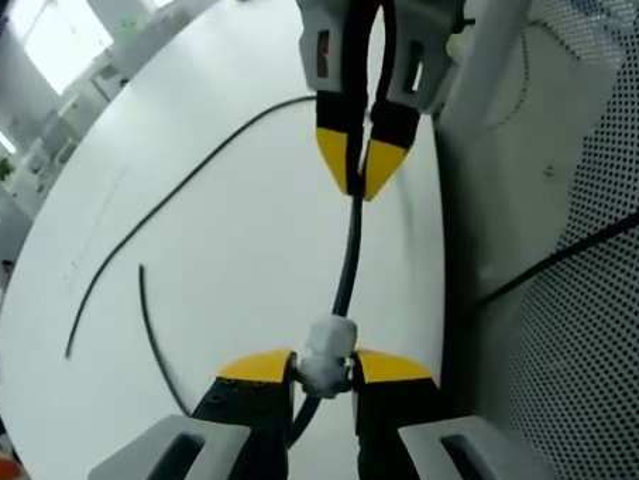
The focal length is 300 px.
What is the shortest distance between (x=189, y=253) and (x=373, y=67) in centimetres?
36.0

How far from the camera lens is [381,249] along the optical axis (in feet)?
0.810

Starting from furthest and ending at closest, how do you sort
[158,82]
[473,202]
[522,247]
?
[158,82] > [473,202] > [522,247]

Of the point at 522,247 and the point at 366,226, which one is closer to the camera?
the point at 522,247

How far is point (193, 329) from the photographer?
0.882 ft

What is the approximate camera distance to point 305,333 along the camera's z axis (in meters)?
0.233

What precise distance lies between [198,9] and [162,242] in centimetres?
251.7

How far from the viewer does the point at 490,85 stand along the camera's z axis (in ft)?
0.685

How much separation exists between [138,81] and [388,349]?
1.248 metres

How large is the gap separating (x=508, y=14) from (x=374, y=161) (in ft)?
0.553

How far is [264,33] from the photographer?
62.6 centimetres

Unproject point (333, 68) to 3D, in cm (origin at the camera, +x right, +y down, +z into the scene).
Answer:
(0.7, -8.9, 13.7)

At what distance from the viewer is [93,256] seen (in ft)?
1.314

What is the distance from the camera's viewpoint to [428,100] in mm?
125

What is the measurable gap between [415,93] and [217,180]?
300 mm

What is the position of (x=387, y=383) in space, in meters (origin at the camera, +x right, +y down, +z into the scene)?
(0.021, 0.046, 0.085)

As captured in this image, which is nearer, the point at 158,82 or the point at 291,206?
the point at 291,206

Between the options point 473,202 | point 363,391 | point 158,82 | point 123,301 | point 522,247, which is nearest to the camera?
point 363,391

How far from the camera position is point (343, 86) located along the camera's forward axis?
0.142 meters

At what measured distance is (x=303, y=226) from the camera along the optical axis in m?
0.285

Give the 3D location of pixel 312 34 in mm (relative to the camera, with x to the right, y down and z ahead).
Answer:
(-4, -106, 129)

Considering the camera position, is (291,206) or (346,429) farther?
(291,206)

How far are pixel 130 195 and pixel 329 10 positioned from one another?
0.467 metres
